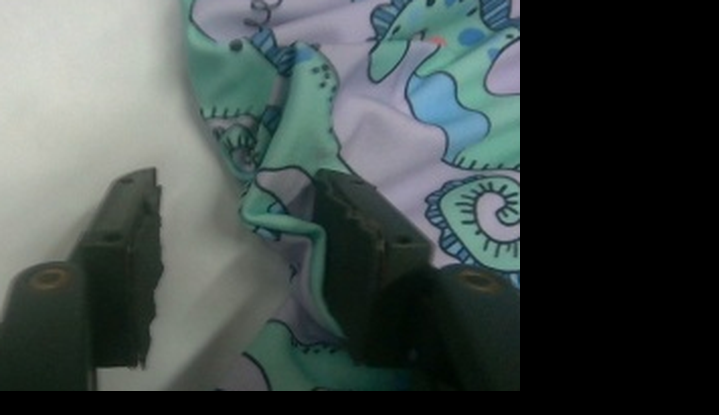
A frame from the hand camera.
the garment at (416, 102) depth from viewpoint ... 12 centimetres
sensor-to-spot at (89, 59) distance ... 12 centimetres
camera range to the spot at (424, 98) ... 12 centimetres
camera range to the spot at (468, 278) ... 8 centimetres
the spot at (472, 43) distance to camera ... 13 centimetres
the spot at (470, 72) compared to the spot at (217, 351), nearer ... the spot at (217, 351)
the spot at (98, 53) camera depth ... 12 centimetres
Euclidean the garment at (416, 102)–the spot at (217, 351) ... 8 centimetres
